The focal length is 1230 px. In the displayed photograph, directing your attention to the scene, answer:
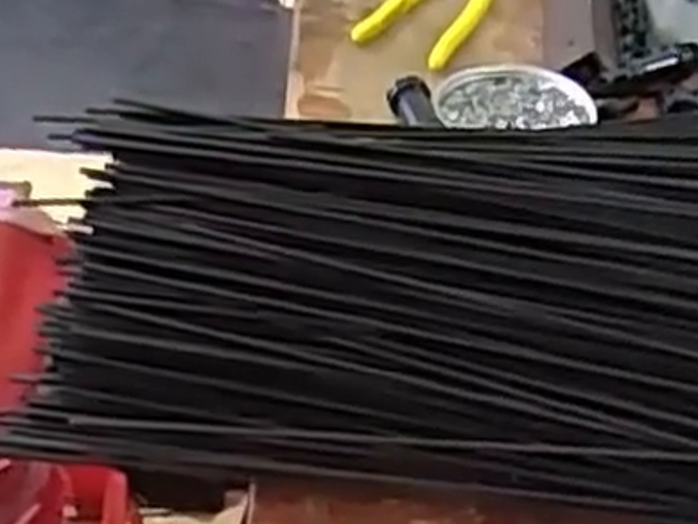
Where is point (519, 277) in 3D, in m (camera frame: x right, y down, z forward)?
(0.065, 0.006, 0.468)

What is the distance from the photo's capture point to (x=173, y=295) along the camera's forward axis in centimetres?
47.2

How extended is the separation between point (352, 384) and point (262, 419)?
0.04 metres

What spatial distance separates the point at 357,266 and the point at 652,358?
0.377ft

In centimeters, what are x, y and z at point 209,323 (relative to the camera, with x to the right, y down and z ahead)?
(-5.1, 2.2, 46.9)

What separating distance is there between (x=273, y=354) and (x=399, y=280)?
2.12 inches

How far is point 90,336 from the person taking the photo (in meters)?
0.47

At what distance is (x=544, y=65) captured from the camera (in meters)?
0.71

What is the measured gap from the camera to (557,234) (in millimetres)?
470

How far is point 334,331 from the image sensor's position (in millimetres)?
467

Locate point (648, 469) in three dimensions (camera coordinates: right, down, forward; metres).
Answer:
(0.108, 0.074, 0.445)

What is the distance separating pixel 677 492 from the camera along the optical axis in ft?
1.47

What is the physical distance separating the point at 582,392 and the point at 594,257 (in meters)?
0.05

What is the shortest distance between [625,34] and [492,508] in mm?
388

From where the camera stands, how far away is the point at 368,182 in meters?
0.49

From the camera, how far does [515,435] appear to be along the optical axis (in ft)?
1.49

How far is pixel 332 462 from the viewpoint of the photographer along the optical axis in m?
0.47

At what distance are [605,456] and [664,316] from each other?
5.6 cm
